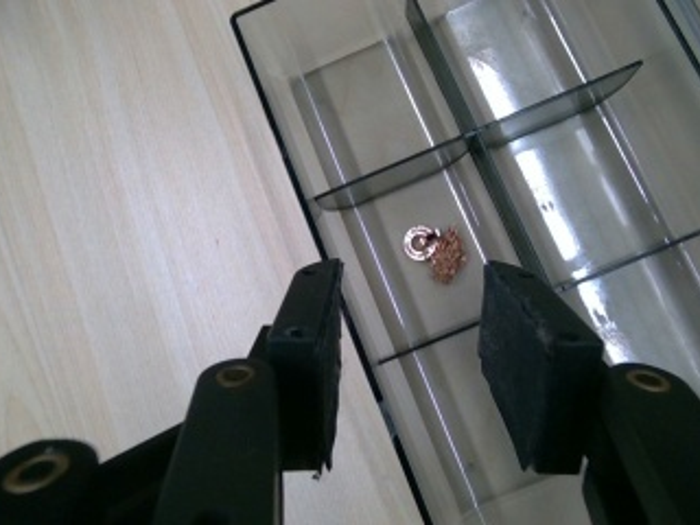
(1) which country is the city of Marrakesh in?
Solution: Marrakesh is in Morocco.
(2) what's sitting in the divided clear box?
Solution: A small piece of coppery jewelry
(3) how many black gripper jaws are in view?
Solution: Two
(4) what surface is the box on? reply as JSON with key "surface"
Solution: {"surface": "light wood-grain tabletop"}
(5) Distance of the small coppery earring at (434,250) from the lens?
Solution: About 17.7 cm.
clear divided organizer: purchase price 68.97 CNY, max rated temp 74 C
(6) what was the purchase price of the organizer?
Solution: The organizer's purchase price was 68.97 CNY.
